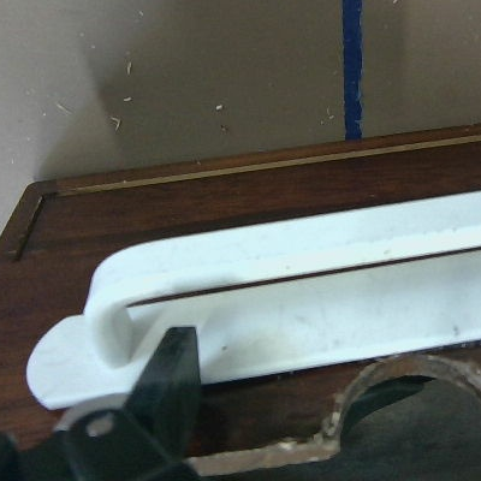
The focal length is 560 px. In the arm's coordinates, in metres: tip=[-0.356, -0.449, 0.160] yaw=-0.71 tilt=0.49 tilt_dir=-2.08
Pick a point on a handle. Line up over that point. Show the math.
Handle: at (386, 233)
Spot straight below the gripper: (317, 62)
Gap right in the image ≈ 0.007 m
Gap up in the image ≈ 0.027 m (measured in the arm's xy plane; from this camera angle, the point appears below the landing spot)
Image right, in the arm's axes = (cos(yaw), sin(yaw)) = (cos(-0.71), sin(-0.71)) = (0.758, -0.652)
Image up, in the arm's axes = (-sin(yaw), cos(yaw)) = (0.652, 0.758)
Move = gap right × image right + gap up × image up = 0.007 × (0.758, -0.652) + 0.027 × (0.652, 0.758) = (0.023, 0.016) m
Goal = tip + move = (-0.356, -0.449) + (0.023, 0.016) = (-0.333, -0.433) m
Distance to move = √(0.023² + 0.016²) = 0.028 m
Lined up before the move (within 0.02 m)? 0.028 ≥ 0.02, so no
